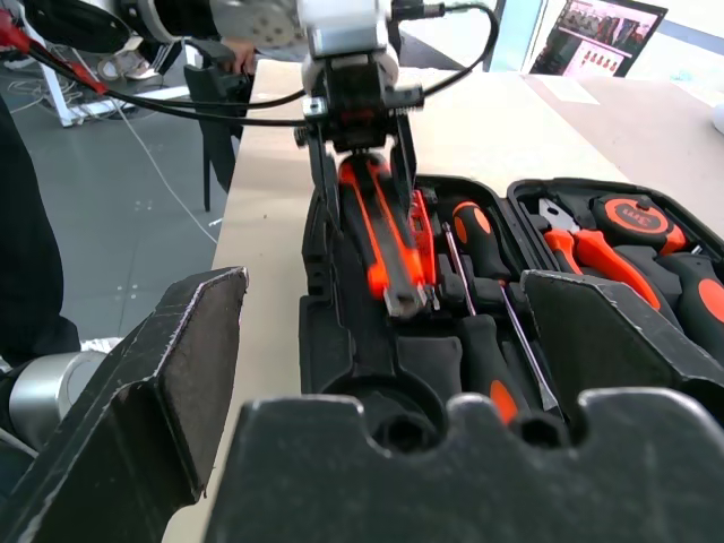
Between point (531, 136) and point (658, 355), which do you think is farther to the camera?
point (531, 136)

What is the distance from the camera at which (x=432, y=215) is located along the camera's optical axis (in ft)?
1.075

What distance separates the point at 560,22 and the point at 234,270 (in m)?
1.217

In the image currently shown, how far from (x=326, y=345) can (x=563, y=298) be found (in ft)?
0.483

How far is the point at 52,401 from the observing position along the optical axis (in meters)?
0.318

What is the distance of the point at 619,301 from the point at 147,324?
0.074 meters

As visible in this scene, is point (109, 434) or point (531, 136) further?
point (531, 136)

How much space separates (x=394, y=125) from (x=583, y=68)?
0.917 m

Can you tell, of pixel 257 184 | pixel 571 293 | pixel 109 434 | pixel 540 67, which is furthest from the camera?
pixel 540 67

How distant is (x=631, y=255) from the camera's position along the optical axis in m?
0.296

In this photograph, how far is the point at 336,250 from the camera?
0.921 ft

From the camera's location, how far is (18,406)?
321 millimetres

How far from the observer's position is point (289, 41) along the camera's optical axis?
31.4 cm

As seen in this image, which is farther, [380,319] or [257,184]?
[257,184]

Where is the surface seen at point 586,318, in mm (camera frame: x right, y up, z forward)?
(40, -9, 77)

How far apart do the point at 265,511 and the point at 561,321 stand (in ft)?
0.220

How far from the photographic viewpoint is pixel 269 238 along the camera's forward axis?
0.321 meters

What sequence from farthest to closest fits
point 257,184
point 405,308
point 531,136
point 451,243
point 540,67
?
point 540,67 → point 531,136 → point 257,184 → point 451,243 → point 405,308

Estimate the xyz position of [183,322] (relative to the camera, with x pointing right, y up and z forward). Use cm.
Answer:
(-2.6, -0.8, 6.7)

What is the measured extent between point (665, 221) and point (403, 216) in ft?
0.715

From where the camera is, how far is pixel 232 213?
34.4 centimetres

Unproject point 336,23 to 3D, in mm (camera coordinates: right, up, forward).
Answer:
(-10, 124, 226)

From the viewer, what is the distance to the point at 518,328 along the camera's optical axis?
24.4 centimetres
